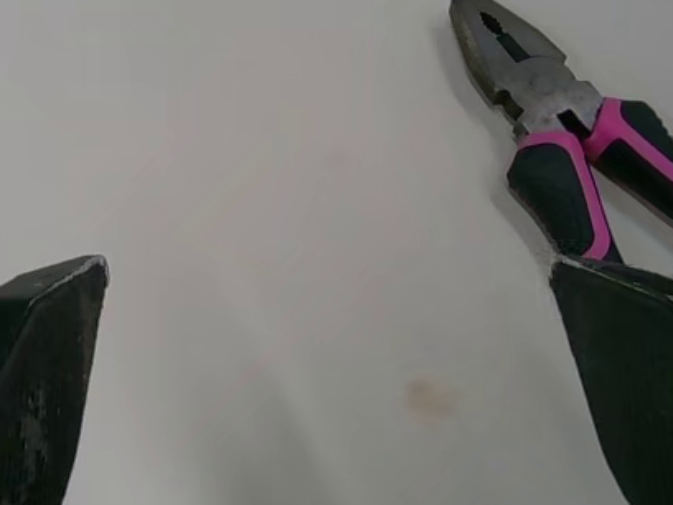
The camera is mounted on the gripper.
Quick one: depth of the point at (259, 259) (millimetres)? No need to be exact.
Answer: 199 mm
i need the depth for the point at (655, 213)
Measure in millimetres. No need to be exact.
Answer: 201 mm
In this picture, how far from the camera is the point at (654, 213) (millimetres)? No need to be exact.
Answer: 202 mm
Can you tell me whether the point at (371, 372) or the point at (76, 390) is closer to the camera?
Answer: the point at (76, 390)
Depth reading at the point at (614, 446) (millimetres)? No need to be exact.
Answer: 90 mm
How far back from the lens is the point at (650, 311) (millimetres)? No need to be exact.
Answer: 80 mm
